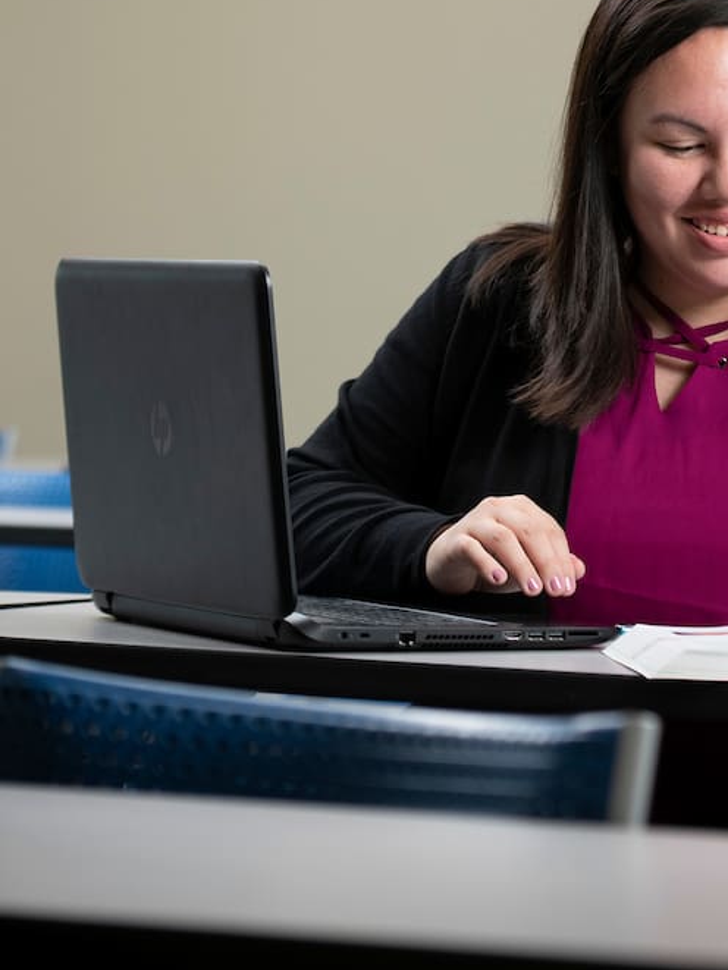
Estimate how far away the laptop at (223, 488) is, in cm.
248.8
